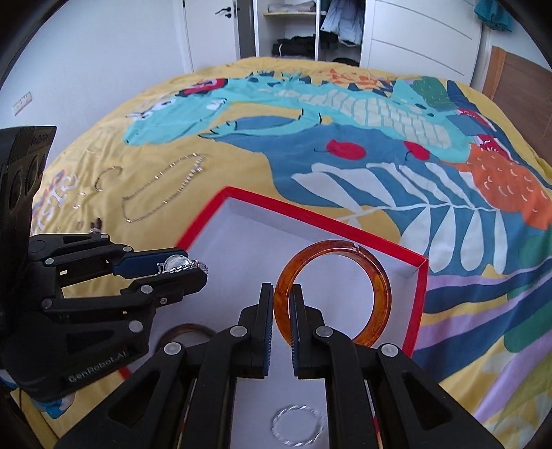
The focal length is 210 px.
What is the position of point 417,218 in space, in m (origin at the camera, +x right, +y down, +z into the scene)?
(0.162, -0.020, 0.216)

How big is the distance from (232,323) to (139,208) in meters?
0.21

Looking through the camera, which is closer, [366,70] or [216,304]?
[216,304]

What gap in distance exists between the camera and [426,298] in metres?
0.17

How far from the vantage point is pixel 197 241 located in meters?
0.19

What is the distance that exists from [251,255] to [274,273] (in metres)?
0.03

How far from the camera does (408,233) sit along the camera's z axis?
20.4 centimetres

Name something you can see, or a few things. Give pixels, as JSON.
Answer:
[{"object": "amber bangle", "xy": [345, 290]}, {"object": "clear twisted ring", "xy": [298, 423]}]

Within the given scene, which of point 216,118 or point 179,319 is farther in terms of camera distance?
point 216,118

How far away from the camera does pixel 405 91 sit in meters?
0.53

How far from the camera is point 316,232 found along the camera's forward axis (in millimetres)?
194

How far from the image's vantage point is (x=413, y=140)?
32.4 cm

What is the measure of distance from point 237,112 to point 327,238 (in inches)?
14.15

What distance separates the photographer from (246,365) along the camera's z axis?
0.215 feet

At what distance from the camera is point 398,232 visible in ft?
0.67

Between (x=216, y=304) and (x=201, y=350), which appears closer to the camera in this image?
(x=201, y=350)

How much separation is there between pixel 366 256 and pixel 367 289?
0.218 feet

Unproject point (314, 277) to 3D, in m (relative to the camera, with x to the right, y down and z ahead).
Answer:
(0.030, 0.038, 0.187)
